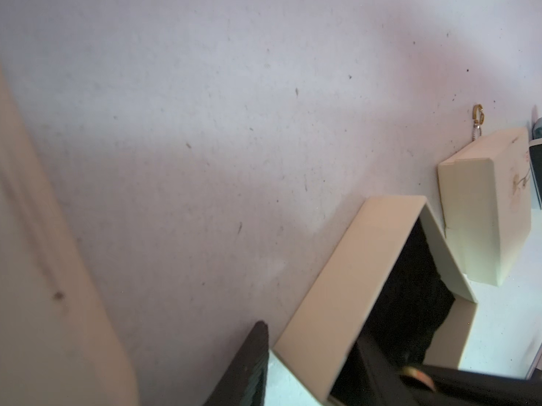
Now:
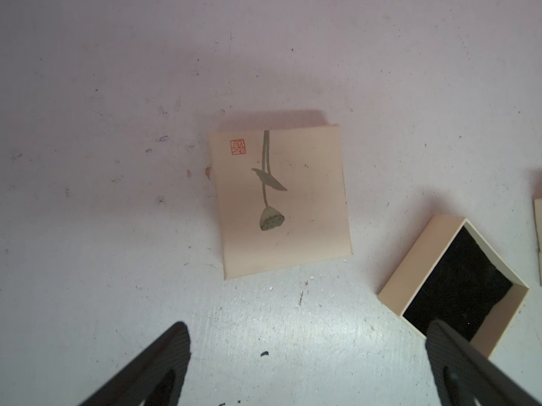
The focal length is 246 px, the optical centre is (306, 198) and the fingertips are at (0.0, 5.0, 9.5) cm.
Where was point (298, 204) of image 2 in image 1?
out of view
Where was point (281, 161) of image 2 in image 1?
out of view
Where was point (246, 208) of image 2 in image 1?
out of view
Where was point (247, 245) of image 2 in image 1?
out of view
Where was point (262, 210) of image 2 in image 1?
out of view
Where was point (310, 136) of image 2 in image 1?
out of view
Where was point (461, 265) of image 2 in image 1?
[404, 278]
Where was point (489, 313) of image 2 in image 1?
[430, 346]
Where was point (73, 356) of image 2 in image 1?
out of view
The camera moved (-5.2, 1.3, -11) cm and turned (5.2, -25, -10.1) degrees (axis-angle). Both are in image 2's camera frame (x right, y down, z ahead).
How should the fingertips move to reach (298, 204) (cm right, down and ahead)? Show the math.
In image 1: out of view, so can't triangulate
Estimated depth: about 16.4 cm
Right of the camera = (x - centre x) * depth / focal length = (298 - 306) * 16.4 / 246 = -0.5 cm
Down from the camera = (y - centre y) * depth / focal length = (204 - 198) * 16.4 / 246 = 0.4 cm
Offset = (right, down, depth) - fingertips = (-0.5, 0.4, 16.4) - (0.0, 5.0, 9.5) = (-0.5, -4.6, 6.9) cm
Is that point where the fingertips would close? no
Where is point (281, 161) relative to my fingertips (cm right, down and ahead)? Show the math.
In image 1: out of view, so can't triangulate
Estimated depth: about 16.1 cm
Right of the camera = (x - centre x) * depth / focal length = (281 - 306) * 16.1 / 246 = -1.6 cm
Down from the camera = (y - centre y) * depth / focal length = (161 - 198) * 16.1 / 246 = -2.4 cm
Offset = (right, down, depth) - fingertips = (-1.6, -2.4, 16.1) - (0.0, 5.0, 9.5) = (-1.6, -7.4, 6.6) cm
Is that point where the fingertips would close? no
